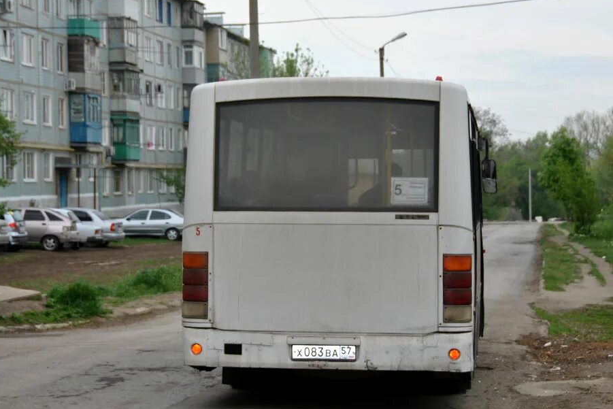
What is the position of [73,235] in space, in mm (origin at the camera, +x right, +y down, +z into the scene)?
(-8893, 1167, 41082)

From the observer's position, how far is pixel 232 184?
887 centimetres

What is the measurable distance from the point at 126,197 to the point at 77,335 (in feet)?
179

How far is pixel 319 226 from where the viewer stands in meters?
8.62

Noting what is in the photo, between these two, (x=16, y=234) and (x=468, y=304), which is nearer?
(x=468, y=304)

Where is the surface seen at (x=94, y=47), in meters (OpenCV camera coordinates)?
(-11.99, -8.88, 60.84)

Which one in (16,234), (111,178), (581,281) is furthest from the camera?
(111,178)

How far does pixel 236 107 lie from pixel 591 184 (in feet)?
163

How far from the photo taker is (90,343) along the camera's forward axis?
1432cm

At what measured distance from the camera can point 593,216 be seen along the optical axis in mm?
55450

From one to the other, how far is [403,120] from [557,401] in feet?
10.0

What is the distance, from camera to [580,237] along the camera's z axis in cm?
5428

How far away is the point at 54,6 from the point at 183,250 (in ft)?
169

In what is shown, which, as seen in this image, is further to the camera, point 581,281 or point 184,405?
point 581,281

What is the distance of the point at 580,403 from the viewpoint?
31.2ft

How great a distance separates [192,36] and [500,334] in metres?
65.1

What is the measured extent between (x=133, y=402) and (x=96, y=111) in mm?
53808

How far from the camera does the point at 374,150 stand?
874cm

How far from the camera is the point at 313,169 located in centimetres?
878

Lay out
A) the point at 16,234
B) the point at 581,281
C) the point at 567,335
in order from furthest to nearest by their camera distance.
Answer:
the point at 16,234
the point at 581,281
the point at 567,335

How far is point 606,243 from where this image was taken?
1877 inches

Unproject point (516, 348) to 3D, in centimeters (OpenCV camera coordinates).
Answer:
(285, 195, 1470)

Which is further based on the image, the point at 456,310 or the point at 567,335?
the point at 567,335
